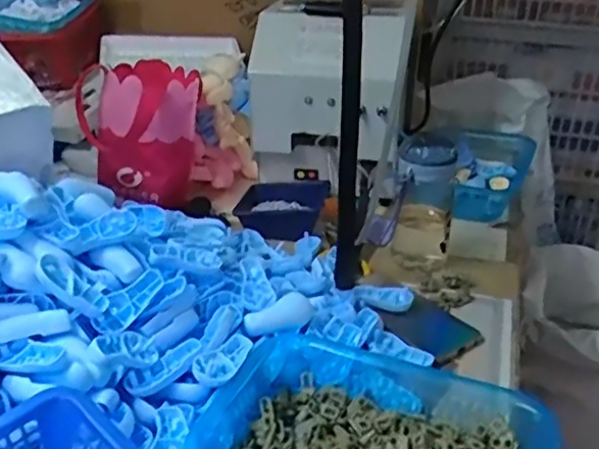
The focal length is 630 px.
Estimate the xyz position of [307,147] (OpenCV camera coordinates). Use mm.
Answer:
(12, -116, 951)

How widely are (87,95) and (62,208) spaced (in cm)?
58.6

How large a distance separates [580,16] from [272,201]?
1317 millimetres

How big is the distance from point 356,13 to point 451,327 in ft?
1.177

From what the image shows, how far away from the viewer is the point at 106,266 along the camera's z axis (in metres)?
0.579

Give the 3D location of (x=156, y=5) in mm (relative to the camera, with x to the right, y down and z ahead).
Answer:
(-299, -459, 1322)

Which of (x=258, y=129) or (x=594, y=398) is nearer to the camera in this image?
(x=258, y=129)

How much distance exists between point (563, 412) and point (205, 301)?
2.746 ft

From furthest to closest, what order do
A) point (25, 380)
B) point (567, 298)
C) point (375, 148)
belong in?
point (567, 298) → point (375, 148) → point (25, 380)

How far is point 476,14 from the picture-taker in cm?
186.5

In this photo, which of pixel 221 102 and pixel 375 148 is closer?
pixel 375 148

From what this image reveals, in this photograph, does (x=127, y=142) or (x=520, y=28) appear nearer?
(x=127, y=142)

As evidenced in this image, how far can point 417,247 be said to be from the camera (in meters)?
0.834

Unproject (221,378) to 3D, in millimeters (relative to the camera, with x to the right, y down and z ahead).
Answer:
(-65, 128, 526)

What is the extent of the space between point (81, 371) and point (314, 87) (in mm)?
541

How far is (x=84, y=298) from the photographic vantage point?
0.526 meters

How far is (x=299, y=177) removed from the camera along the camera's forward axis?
3.335ft

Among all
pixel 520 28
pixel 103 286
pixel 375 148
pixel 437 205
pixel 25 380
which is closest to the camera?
pixel 25 380

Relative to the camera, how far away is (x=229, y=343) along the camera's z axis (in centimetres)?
56.8

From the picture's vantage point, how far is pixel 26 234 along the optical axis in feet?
1.820

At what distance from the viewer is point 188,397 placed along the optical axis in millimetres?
528

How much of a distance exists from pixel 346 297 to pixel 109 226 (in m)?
0.260

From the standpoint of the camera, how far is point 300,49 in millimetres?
901
